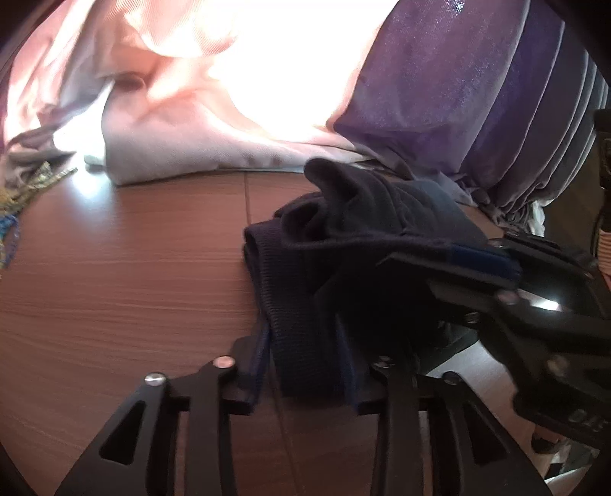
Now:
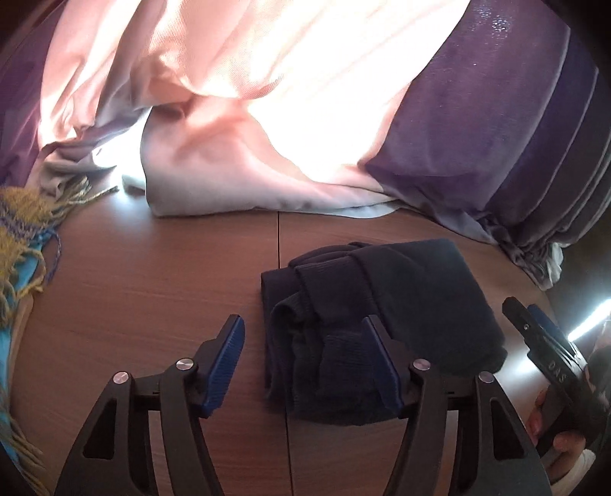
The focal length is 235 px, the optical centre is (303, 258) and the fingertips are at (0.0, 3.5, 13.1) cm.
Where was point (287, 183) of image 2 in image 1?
[254, 141]
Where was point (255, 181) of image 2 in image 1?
[219, 138]
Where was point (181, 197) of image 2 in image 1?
[142, 161]
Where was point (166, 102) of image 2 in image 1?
[127, 69]
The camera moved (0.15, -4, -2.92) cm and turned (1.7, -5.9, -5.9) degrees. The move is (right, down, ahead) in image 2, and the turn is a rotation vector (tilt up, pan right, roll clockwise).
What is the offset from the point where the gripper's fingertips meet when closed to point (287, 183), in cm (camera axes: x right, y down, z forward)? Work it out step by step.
In image 1: (254, 141)
Lens distortion: too large to triangulate
Depth by eye ≈ 28.0 cm
Right of the camera ≈ -1.9 cm
Down from the camera ≈ -9.3 cm
From the fingertips = (right, down, depth) - fingertips = (-1.9, -9.3, 28.0) - (0.0, 3.5, 13.1) = (-1.9, -12.8, 14.9) cm
Between the fingers? no
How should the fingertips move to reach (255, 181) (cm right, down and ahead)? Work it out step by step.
In image 1: (219, 138)
Lens distortion: too large to triangulate
Depth by eye ≈ 25.8 cm
Right of the camera ≈ -5.5 cm
Down from the camera ≈ -8.9 cm
From the fingertips = (right, down, depth) - fingertips = (-5.5, -8.9, 25.8) - (0.0, 3.5, 13.1) = (-5.5, -12.4, 12.7) cm
Between the fingers? no
